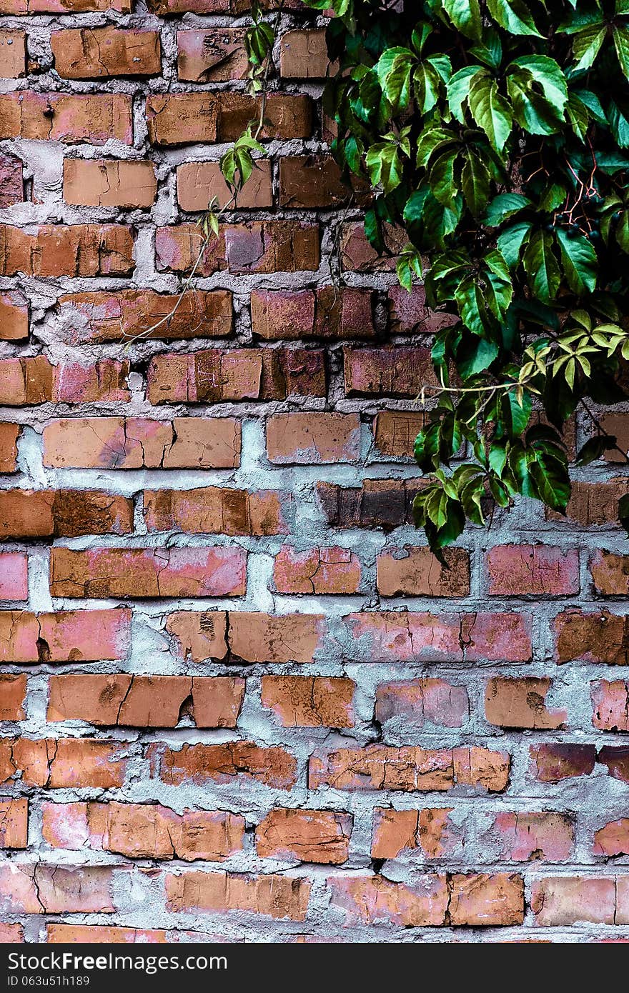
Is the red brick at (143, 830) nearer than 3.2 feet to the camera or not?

No.

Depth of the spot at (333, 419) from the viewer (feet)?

The spot at (333, 419) appears at a camera distance of 4.5 feet.

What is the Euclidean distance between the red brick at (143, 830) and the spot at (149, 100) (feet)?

The red brick at (143, 830) and the spot at (149, 100) are 3.2 feet apart.

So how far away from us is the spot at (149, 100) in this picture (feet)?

Seen from the camera, the spot at (149, 100) lies at a depth of 4.5 feet.

